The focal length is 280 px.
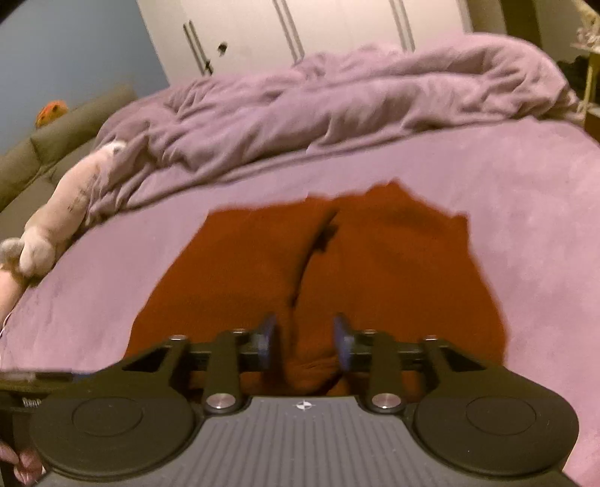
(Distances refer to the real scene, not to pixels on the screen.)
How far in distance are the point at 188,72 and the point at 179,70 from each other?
0.375 ft

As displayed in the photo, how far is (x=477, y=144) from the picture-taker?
1.167 feet

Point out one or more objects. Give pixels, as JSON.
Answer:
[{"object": "plush toy", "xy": [63, 209]}, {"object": "garment", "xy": [262, 270]}]

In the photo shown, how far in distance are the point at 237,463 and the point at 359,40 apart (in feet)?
7.21

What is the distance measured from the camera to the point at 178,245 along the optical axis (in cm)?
41.6

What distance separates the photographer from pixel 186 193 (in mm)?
601

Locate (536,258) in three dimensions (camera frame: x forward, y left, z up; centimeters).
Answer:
(18.3, -20.5, -0.5)

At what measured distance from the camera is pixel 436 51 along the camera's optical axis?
17.89 inches

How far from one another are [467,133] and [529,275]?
0.34m

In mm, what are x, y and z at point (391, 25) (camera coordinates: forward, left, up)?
(1394, -613, 1584)

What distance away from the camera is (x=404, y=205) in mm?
225

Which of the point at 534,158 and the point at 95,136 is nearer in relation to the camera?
the point at 534,158

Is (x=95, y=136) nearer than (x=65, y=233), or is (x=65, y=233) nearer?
(x=65, y=233)

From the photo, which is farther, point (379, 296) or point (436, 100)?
point (436, 100)

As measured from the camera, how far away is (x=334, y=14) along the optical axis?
1.44m

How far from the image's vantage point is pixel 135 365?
6.7 cm

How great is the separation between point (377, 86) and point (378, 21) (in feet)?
5.38

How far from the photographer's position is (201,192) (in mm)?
564
